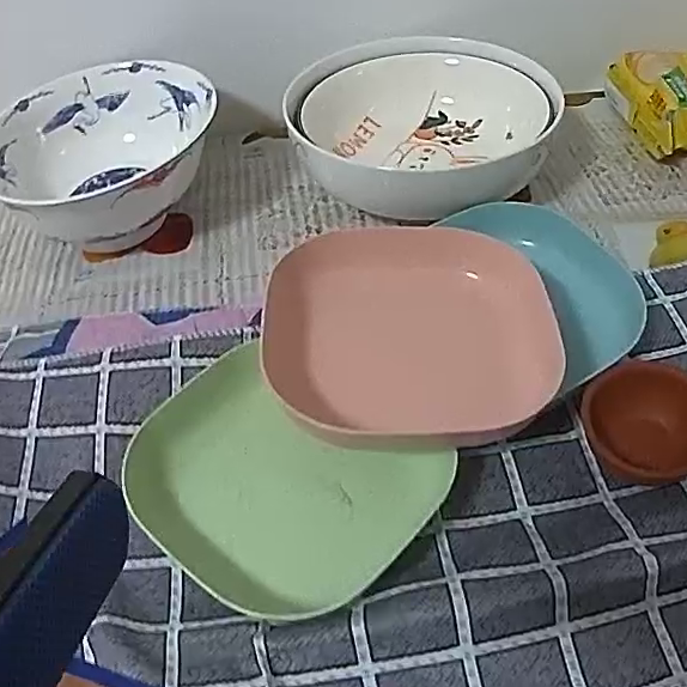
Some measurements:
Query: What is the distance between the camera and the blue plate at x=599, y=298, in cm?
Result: 43.1 centimetres
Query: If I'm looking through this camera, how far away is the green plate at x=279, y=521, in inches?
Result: 13.2 inches
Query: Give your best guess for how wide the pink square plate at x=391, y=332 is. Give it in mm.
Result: 146 millimetres
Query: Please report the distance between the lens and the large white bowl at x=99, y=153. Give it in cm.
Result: 53.2 centimetres
